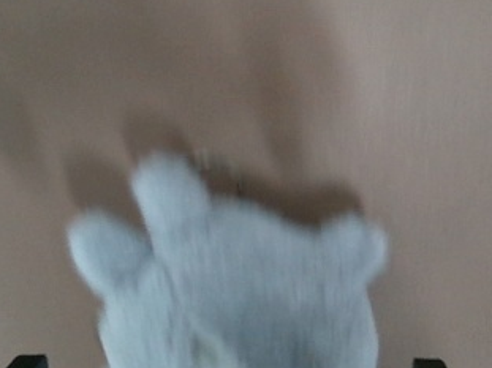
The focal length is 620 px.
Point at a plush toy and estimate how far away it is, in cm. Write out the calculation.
Location: (238, 332)
Opposite edges: (99, 336), (376, 354)
Size in pixels = √((376 − 99)² + (354 − 336)²) = 278 px
Real size ≈ 9.8 cm
Distance from the camera = focal length × real size ÷ size in pixels = 620 × 9.8 ÷ 278 = 21.9 cm
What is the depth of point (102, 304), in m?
0.245
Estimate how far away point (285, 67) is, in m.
0.213
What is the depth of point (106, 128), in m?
0.219
